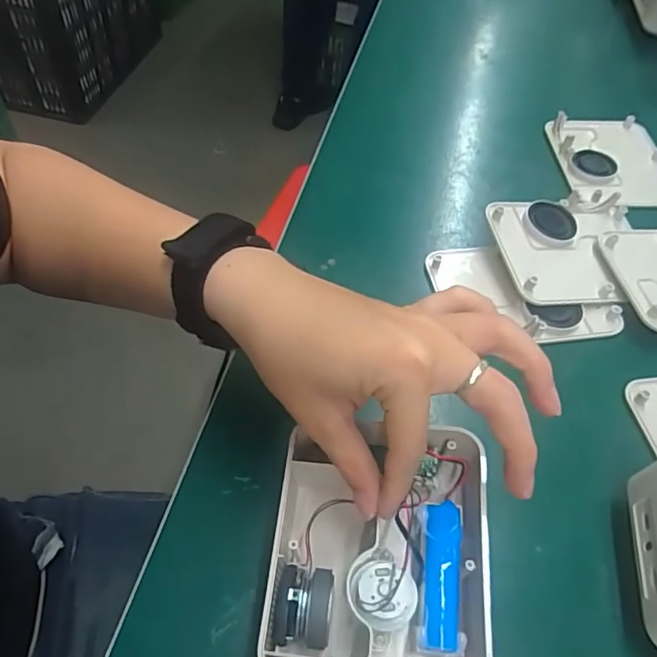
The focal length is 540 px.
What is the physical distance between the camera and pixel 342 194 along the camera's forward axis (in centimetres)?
48.7

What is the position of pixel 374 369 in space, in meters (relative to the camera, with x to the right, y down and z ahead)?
(0.017, 0.017, 0.211)

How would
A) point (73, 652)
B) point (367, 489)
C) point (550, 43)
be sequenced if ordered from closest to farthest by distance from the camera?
1. point (367, 489)
2. point (73, 652)
3. point (550, 43)

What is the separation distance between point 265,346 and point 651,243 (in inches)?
13.86

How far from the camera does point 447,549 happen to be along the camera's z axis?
247 mm

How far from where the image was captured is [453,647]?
22.3 cm

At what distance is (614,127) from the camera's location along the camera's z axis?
1.828 feet

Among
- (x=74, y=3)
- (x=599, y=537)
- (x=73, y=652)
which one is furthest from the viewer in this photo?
(x=74, y=3)

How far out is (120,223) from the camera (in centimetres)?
28.6

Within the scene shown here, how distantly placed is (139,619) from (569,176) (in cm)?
49.1

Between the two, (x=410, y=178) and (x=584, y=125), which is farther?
(x=584, y=125)

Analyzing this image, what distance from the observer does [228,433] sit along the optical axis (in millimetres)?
324

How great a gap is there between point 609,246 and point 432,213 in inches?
5.38

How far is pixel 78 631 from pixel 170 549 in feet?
0.523

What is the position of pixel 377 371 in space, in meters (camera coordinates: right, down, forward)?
(0.019, 0.018, 0.211)

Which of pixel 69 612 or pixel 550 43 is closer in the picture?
pixel 69 612

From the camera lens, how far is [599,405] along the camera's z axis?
0.351 metres

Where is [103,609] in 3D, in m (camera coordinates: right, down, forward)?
(-0.165, 0.205, 0.363)

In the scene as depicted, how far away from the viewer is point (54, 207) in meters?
0.295

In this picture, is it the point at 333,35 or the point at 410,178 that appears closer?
the point at 410,178

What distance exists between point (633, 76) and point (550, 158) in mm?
301

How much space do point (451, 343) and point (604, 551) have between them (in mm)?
168

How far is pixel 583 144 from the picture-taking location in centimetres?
53.1
